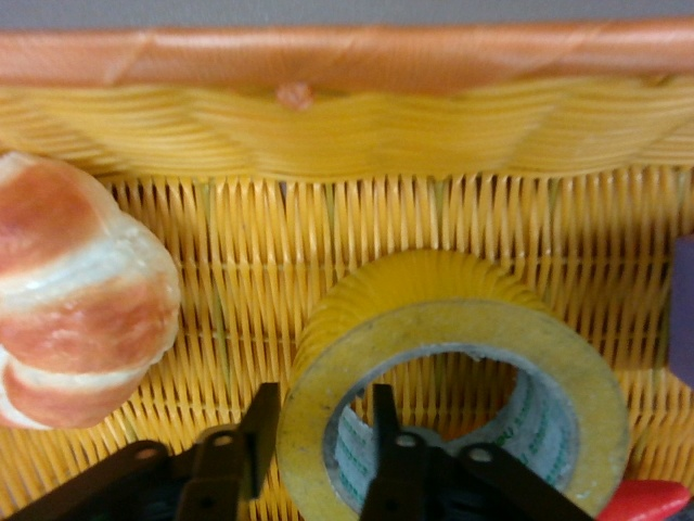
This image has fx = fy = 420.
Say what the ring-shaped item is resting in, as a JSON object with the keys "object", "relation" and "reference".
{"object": "roll of tape", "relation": "in", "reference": "yellow woven basket"}
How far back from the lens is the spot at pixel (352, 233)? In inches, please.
6.4 inches
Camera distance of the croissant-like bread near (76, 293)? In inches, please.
4.7 inches
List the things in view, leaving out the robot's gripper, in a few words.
woven basket, croissant-like bread, roll of tape, part of a red object, part of a purple object
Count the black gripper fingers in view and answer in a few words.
two fingers
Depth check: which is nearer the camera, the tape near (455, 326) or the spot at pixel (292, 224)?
the tape near (455, 326)
